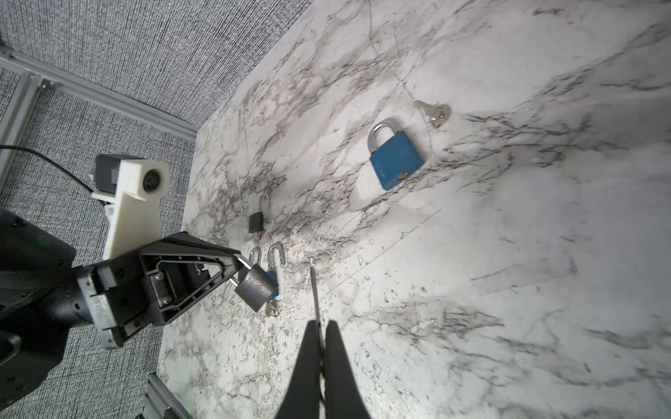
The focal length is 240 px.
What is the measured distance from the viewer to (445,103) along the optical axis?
22.0cm

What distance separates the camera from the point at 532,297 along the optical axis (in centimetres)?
15.3

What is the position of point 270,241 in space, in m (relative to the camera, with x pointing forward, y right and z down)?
(0.378, -0.089, 0.060)

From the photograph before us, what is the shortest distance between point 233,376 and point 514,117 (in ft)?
1.554

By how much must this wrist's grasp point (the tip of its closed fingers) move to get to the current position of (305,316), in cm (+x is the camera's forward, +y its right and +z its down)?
(19.6, -2.3, 8.3)

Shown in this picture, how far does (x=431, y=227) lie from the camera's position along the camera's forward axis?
20.6 centimetres

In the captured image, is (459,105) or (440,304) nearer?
(440,304)

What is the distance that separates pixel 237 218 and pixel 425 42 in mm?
413

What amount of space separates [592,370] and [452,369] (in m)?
0.076

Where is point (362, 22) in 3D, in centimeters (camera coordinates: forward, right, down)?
(32.8, 5.1, -23.4)

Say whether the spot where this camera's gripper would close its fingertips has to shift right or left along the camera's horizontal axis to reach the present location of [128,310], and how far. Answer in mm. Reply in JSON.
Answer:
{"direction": "left", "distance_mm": 157}

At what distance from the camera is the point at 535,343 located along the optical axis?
0.485 ft

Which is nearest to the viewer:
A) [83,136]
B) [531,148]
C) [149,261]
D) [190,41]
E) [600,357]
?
[600,357]

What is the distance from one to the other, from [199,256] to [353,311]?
157 mm

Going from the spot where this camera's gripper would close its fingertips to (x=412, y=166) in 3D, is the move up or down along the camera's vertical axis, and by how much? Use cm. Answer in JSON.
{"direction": "up", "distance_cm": 8.1}

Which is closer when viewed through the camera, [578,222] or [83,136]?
[578,222]

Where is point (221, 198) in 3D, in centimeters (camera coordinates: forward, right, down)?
(55.8, -24.9, -0.5)

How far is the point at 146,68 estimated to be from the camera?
0.645 metres

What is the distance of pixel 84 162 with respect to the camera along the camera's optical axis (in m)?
0.667

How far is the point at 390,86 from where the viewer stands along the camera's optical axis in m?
0.270

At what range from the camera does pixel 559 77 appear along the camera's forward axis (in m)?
0.166

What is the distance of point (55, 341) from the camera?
8.72 inches

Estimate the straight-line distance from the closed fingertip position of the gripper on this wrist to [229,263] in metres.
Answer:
0.137

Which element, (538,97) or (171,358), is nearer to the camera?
(538,97)

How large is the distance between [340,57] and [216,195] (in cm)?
42.1

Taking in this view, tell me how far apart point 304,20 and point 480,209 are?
45.1 cm

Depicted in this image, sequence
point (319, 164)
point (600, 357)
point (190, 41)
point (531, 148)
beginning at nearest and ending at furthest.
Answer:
1. point (600, 357)
2. point (531, 148)
3. point (319, 164)
4. point (190, 41)
